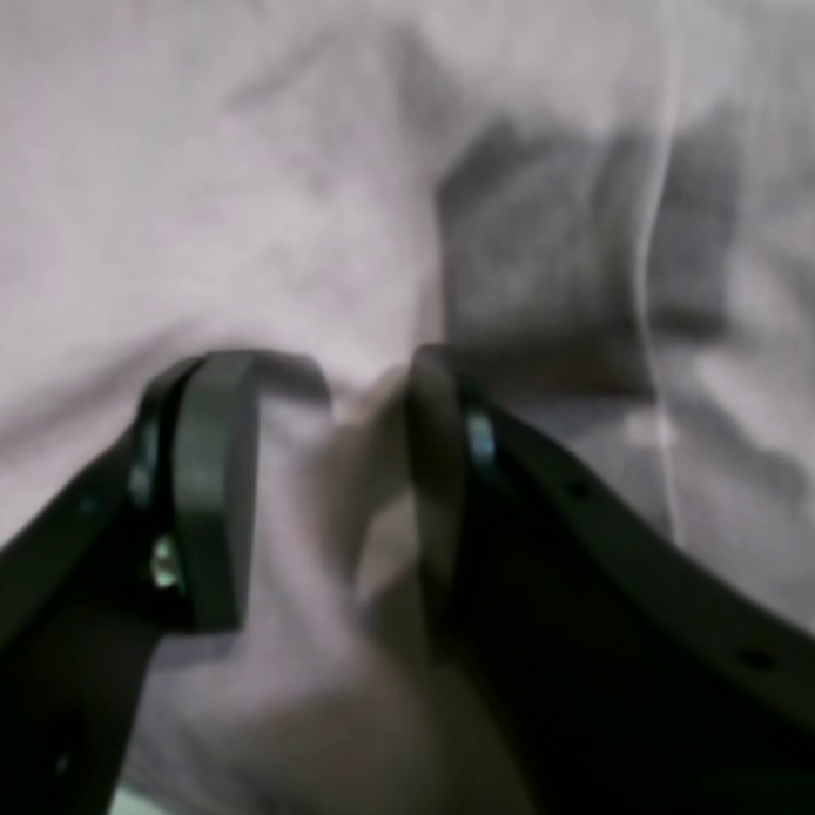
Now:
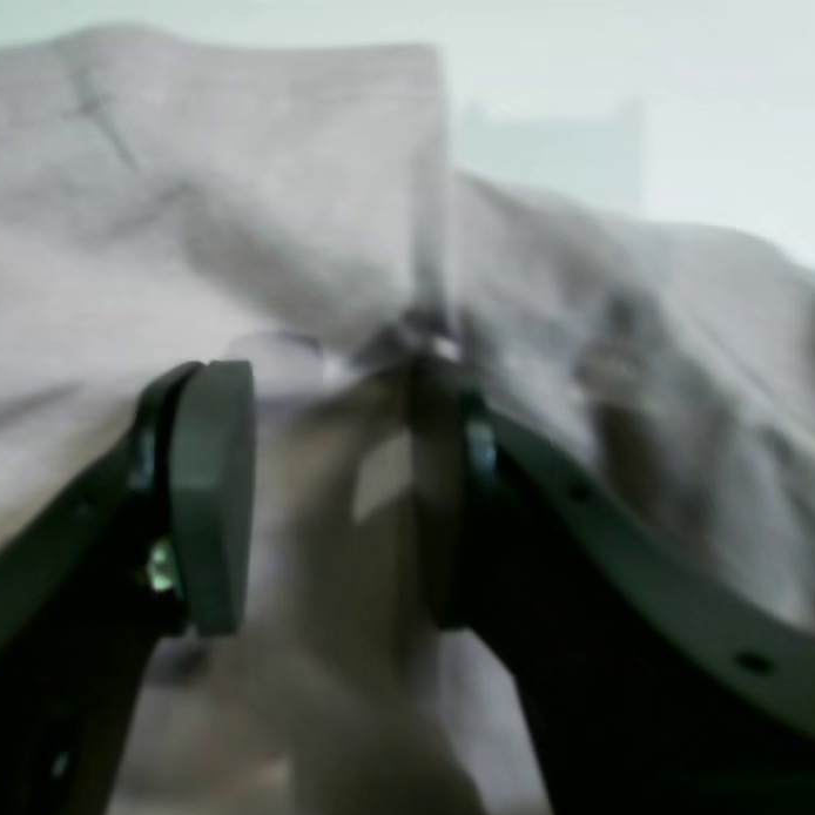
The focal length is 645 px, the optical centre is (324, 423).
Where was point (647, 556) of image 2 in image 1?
on the gripper
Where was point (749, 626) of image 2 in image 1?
on the gripper
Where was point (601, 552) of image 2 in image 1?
on the gripper
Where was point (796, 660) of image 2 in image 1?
on the gripper
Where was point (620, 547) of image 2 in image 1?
on the gripper
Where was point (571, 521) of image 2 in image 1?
on the gripper
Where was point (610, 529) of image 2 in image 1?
on the gripper
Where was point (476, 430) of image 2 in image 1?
on the gripper
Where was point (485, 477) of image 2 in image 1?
on the gripper
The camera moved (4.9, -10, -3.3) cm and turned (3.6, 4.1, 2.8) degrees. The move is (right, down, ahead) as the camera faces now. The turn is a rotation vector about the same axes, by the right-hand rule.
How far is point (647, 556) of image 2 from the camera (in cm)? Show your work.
Match in image 1: it moves with the camera, so can't triangulate
Estimated depth ≈ 6.7 cm
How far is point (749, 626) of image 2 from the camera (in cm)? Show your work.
Match in image 1: it moves with the camera, so can't triangulate
Estimated depth ≈ 5.7 cm
